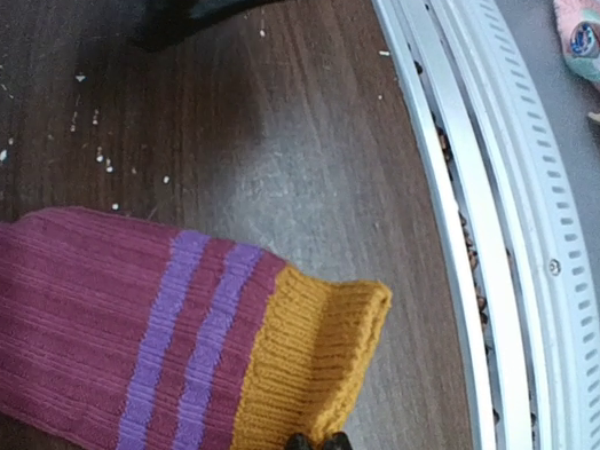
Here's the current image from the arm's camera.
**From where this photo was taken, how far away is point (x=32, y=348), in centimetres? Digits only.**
10.0

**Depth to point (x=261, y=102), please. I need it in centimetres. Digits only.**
16.1

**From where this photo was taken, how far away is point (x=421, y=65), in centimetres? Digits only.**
20.3

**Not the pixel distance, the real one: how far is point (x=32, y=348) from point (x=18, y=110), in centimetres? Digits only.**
9.4

